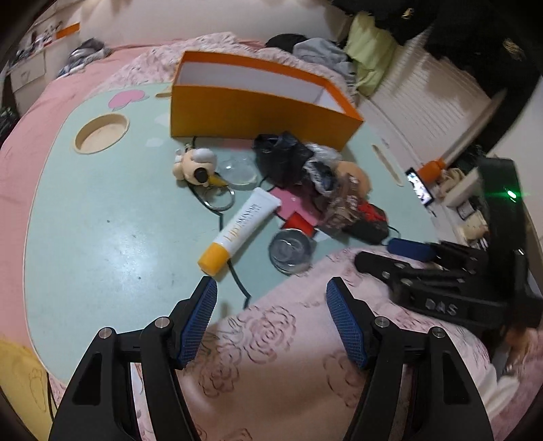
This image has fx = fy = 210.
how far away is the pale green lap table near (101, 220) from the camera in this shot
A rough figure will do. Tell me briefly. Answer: Around 6 in.
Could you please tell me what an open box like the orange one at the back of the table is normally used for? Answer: It is normally used for holding or storing things.
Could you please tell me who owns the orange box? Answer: Sorry, I can't tell from the photo.
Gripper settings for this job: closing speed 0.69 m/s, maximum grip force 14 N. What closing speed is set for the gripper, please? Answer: 0.69 m/s.
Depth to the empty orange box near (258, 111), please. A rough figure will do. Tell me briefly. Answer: Its depth is about 8 in.
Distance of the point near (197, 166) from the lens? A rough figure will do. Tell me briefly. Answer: It's 7 in away.
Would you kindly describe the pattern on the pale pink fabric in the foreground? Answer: A floral pattern.
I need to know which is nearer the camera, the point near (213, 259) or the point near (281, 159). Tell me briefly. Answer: Going with the point near (213, 259).
